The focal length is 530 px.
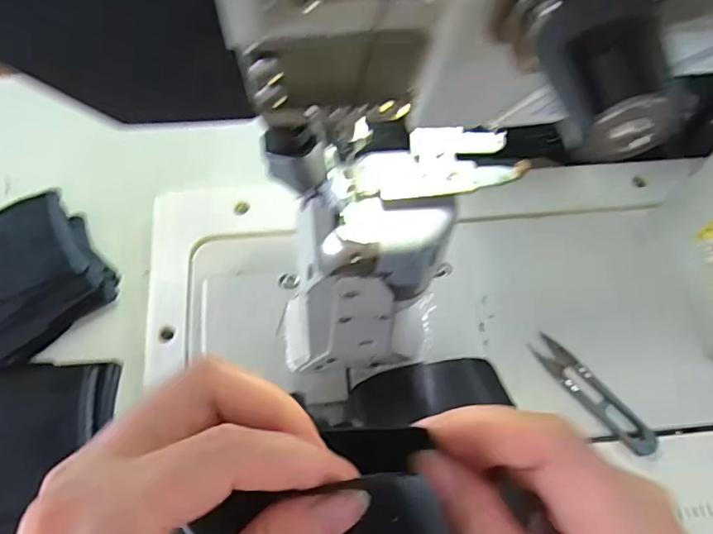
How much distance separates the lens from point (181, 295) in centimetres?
40.6

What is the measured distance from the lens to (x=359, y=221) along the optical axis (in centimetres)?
23.2

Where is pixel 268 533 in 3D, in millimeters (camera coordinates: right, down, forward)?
(-25, 76, 152)

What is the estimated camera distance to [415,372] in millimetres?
394

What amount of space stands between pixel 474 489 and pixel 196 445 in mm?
88

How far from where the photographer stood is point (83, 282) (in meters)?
0.40

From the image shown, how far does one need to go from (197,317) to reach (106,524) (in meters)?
0.28

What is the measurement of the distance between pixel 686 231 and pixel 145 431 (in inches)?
15.45

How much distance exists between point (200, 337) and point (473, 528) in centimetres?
26.7

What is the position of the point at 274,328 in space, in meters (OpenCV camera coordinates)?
(-0.060, 0.045, 0.386)

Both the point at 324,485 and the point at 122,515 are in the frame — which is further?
the point at 324,485

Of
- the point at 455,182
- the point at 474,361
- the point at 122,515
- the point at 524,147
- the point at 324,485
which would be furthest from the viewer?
the point at 524,147

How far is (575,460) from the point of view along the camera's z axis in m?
0.15

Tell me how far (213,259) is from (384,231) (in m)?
0.23

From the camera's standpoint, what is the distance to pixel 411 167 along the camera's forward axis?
0.773ft

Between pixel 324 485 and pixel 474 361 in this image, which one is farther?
pixel 474 361

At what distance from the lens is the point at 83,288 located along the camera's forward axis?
0.39 metres

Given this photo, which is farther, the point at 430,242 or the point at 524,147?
the point at 524,147

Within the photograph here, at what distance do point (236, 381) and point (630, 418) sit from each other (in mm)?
309

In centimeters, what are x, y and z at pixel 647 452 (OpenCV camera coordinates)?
(19.3, 12.4, 35.5)

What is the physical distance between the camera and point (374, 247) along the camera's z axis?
22.7 centimetres

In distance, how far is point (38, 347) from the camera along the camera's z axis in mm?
389

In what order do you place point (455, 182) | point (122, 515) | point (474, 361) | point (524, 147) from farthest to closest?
1. point (524, 147)
2. point (474, 361)
3. point (455, 182)
4. point (122, 515)
